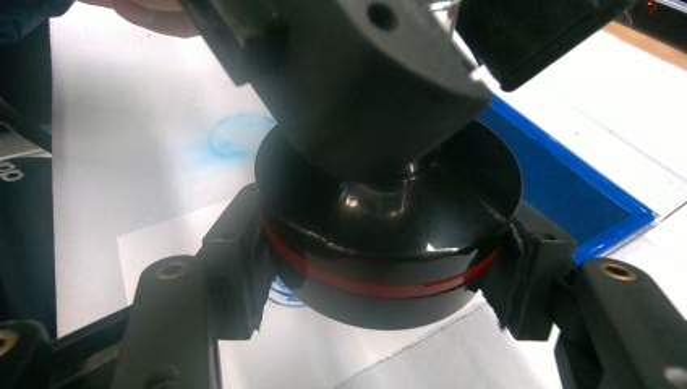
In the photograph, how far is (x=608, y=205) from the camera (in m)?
0.182

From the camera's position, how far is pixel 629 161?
23.0 centimetres

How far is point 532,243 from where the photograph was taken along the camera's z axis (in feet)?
0.232

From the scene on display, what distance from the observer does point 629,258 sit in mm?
178

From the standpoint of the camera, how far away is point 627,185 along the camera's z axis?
8.45 inches

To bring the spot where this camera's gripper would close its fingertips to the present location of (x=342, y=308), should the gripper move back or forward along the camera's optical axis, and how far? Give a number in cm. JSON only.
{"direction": "back", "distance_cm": 3.8}

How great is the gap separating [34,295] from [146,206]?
57 millimetres

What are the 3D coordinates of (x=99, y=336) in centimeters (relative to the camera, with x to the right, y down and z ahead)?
(-4.3, 2.5, 6.1)

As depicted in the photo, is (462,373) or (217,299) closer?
(217,299)

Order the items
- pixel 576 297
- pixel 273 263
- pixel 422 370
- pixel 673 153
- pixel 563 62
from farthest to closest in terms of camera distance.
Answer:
pixel 563 62, pixel 673 153, pixel 422 370, pixel 273 263, pixel 576 297

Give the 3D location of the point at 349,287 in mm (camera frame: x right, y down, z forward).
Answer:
(1, 18, 69)

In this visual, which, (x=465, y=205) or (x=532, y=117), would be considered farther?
(x=532, y=117)

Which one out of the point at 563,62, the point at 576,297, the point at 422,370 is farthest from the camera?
the point at 563,62

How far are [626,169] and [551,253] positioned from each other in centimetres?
21.2

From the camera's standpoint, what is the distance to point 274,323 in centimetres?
14.4

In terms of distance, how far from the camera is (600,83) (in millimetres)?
296

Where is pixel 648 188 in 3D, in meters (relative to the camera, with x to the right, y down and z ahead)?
(0.188, -0.003, 0.214)

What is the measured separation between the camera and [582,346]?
6.3 centimetres

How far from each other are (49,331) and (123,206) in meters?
0.063

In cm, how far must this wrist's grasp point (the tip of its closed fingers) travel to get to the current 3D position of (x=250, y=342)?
7.4

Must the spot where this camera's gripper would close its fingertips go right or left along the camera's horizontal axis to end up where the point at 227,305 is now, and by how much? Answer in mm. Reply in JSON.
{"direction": "left", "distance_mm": 32}

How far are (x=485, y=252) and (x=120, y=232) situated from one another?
6.57 inches

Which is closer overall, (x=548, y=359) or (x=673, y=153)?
(x=548, y=359)

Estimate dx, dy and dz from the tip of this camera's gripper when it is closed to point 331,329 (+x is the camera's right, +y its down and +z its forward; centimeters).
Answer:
(-1.4, 4.9, 3.2)

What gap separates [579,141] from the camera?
240 millimetres

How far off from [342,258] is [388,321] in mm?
21
